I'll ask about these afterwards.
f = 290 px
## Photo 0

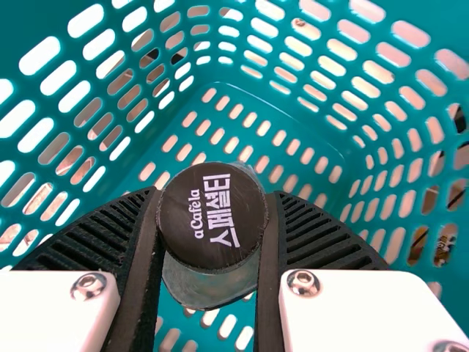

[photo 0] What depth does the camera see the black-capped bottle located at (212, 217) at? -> 101mm.
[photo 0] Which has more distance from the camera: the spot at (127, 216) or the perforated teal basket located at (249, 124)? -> The perforated teal basket located at (249, 124).
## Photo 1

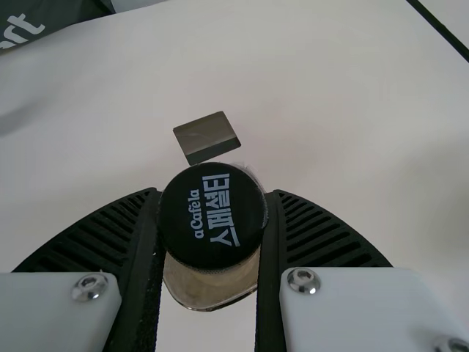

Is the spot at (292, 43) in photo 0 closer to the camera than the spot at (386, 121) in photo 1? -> Yep.
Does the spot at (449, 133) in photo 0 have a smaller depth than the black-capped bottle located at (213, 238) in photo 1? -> Nope.
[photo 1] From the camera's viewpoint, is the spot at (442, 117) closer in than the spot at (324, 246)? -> Nope.
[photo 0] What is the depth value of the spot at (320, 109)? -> 289mm.
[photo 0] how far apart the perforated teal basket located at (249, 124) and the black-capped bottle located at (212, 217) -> 224mm.
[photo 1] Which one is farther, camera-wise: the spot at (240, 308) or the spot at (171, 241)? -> The spot at (240, 308).
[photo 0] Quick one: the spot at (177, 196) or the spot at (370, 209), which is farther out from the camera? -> The spot at (370, 209).
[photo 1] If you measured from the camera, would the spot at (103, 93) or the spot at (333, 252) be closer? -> The spot at (333, 252).
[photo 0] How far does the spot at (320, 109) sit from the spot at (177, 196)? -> 226mm.
